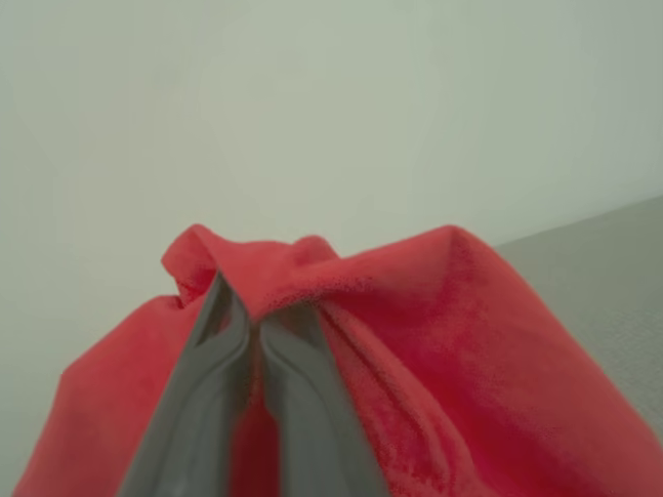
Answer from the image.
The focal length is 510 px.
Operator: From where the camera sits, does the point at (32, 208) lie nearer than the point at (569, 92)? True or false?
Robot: true
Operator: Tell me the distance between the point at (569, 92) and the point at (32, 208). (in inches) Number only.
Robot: 25.3
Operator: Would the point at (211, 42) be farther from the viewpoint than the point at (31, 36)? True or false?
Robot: true
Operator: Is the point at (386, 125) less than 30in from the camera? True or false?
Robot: true
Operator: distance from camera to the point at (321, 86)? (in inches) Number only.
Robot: 22.1
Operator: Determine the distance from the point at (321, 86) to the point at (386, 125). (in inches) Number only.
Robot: 3.6
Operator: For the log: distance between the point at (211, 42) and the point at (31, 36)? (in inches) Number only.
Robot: 6.7
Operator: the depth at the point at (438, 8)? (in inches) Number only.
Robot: 22.6
